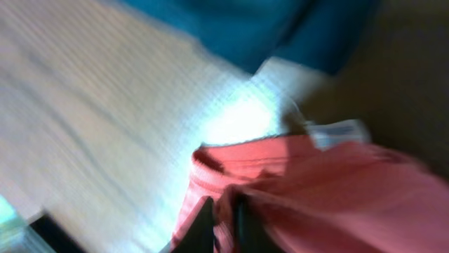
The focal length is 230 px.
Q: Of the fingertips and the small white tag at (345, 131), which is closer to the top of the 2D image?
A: The small white tag at (345, 131) is closer to the top edge than the fingertips.
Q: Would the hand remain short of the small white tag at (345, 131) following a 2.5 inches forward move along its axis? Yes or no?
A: no
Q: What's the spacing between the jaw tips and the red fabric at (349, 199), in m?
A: 0.067 meters from the fingertips.
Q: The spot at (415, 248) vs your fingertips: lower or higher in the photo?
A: The spot at (415, 248) is lower in the photo.
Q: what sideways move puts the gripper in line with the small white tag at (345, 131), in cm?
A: From here, 6.3 centimeters to the right.
